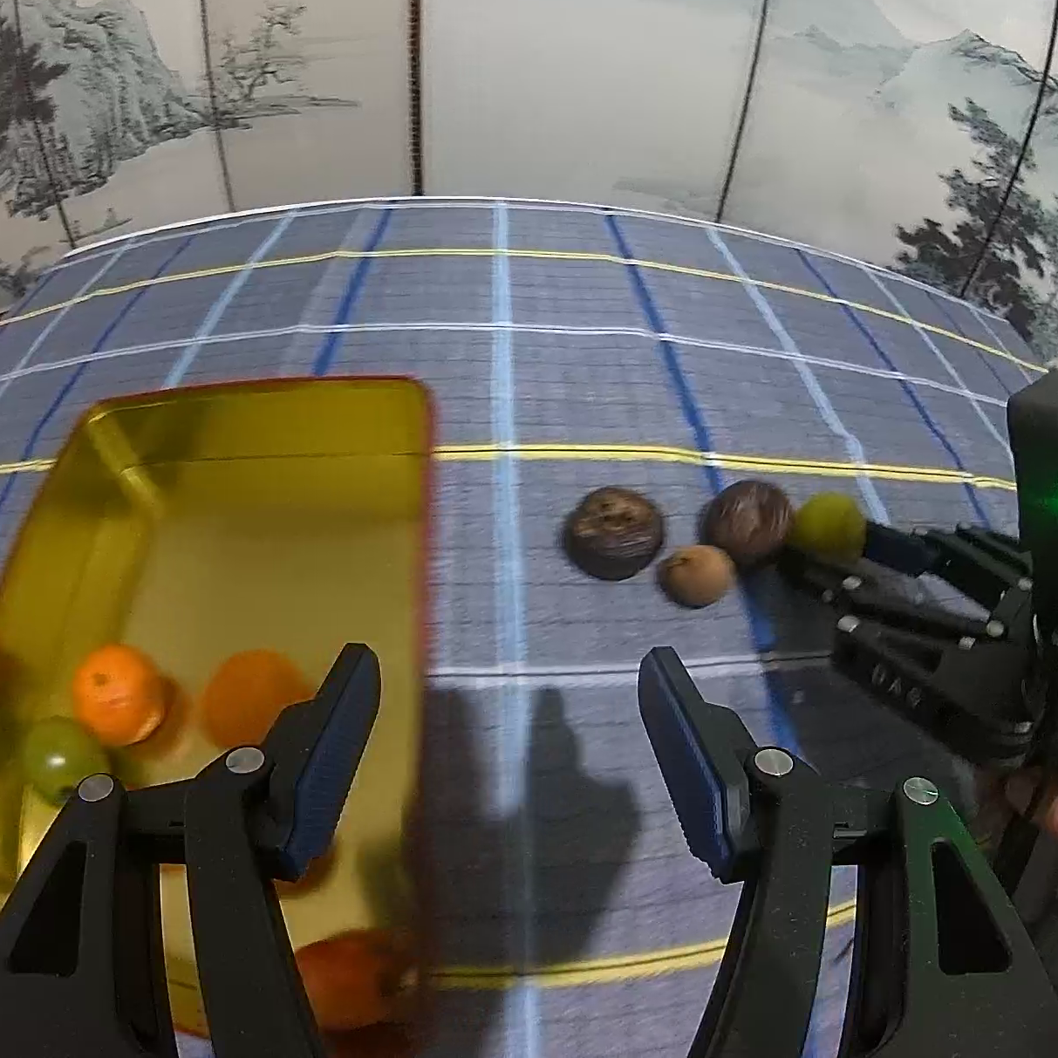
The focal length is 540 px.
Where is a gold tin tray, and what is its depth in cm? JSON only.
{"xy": [196, 528], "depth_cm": 21.7}
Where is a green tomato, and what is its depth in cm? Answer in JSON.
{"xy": [70, 745], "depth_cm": 12.7}
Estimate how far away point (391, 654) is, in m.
0.19
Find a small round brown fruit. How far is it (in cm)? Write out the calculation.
Position in the image: (695, 576)
Edge pixels: (668, 596), (725, 553)
Size in pixels = sqrt((725 - 668)^2 + (596 - 553)^2) = 71 px
True size ≈ 2.8 cm
Depth = focal length * true size / size in pixels = 540 * 2.8 / 71 = 21.3 cm
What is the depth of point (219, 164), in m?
0.81
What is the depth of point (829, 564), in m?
0.19
